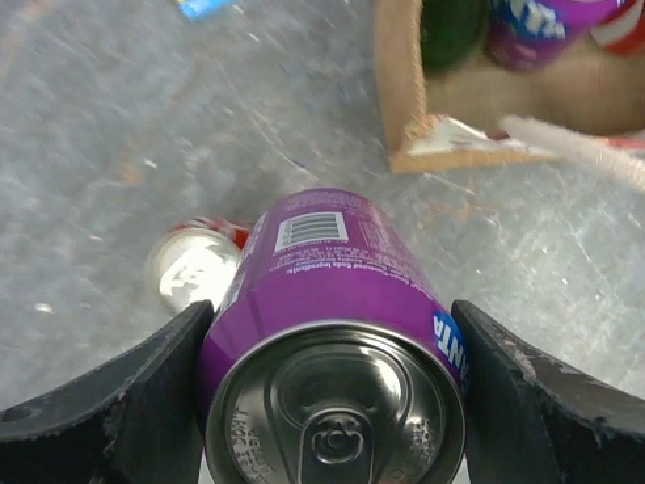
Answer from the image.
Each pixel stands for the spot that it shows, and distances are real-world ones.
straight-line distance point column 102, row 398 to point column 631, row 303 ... 14.9 in
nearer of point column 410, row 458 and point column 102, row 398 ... point column 102, row 398
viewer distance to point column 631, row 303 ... 14.1 in
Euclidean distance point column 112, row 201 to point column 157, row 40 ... 5.0 in
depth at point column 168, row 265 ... 11.0 in
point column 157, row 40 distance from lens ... 15.4 in
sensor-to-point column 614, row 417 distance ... 2.6 in
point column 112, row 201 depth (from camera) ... 15.8 in
